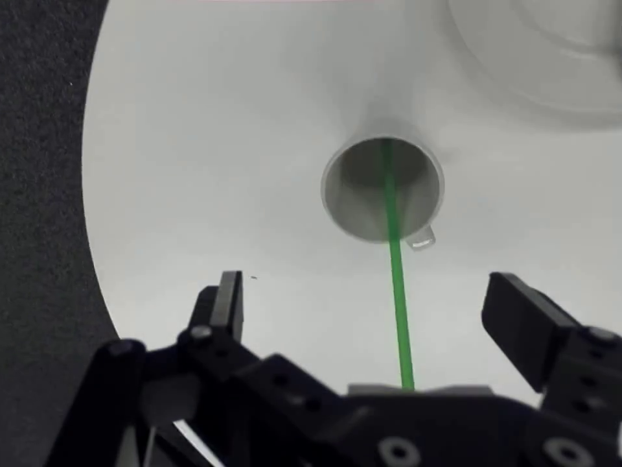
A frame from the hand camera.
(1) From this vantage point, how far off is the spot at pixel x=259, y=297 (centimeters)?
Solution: 53.3 centimeters
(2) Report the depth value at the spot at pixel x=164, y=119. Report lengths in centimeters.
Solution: 44.5 centimeters
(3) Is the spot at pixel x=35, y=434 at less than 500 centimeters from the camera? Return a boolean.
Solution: True
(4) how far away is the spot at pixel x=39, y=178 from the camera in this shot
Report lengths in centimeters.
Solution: 142.9 centimeters
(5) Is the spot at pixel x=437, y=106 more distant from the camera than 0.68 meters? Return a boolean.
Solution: False
